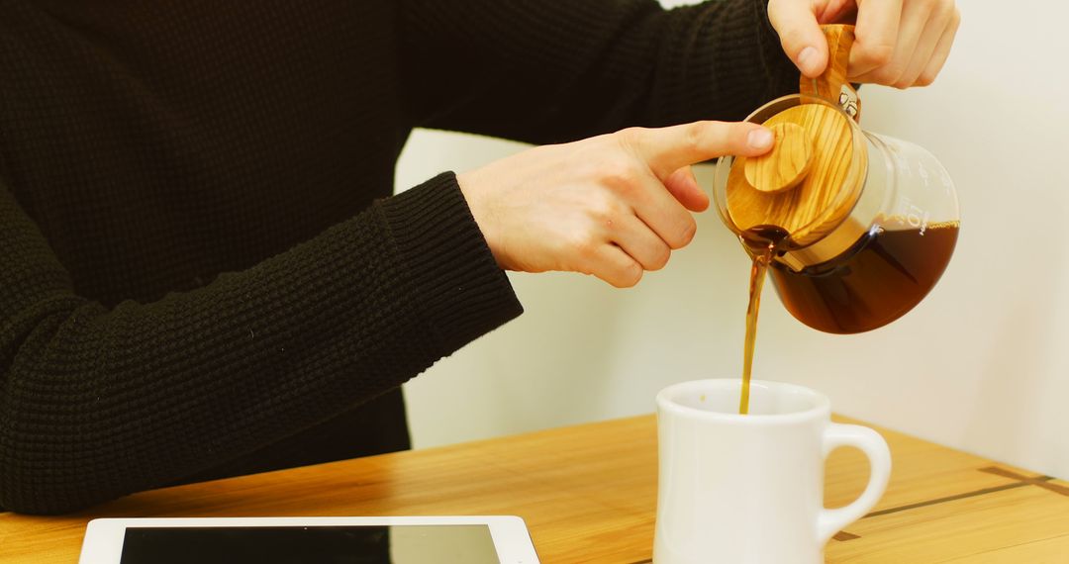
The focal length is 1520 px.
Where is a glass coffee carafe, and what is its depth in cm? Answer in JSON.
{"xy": [840, 207], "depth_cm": 73.5}
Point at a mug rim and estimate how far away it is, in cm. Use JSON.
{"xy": [739, 418], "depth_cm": 71.9}
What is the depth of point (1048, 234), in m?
0.953
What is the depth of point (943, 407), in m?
1.040
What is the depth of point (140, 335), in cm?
86.3
